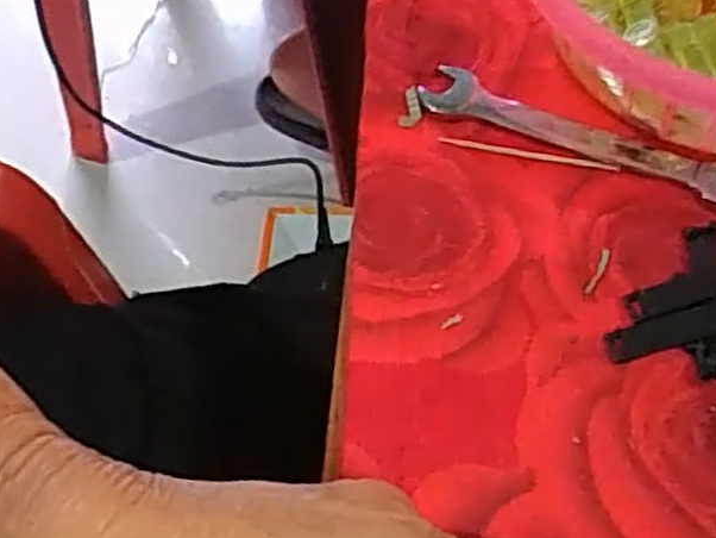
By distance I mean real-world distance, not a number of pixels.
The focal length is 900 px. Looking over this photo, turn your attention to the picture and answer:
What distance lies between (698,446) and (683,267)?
5.9 cm

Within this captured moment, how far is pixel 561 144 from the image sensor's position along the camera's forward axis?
0.316m

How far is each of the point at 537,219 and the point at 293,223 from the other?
46.5cm

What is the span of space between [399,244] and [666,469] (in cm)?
10.7

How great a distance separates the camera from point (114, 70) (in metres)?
1.029

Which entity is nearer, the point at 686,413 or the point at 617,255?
the point at 686,413

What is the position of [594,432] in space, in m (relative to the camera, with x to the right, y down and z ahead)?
(0.069, 0.048, 0.261)

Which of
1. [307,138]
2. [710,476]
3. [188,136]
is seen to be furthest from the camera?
[188,136]

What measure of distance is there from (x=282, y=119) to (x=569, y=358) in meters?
0.655

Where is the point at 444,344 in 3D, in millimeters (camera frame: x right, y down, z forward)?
(27, 23, 277)

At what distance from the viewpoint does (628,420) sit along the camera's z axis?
0.862ft

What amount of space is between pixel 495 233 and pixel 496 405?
6.0cm

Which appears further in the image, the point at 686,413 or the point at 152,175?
the point at 152,175

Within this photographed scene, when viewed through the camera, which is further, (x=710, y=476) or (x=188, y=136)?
(x=188, y=136)

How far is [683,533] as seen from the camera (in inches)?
9.66

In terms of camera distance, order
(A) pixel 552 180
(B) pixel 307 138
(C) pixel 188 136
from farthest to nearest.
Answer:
1. (C) pixel 188 136
2. (B) pixel 307 138
3. (A) pixel 552 180

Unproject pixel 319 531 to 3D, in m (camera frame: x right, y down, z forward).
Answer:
(-0.008, 0.051, 0.176)

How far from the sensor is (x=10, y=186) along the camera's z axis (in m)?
0.364

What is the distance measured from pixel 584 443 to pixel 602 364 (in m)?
0.026

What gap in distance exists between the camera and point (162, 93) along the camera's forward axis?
1.024 m

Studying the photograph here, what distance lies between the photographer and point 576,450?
25.9 cm

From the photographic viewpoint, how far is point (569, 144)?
1.036 feet

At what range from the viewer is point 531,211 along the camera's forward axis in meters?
0.301
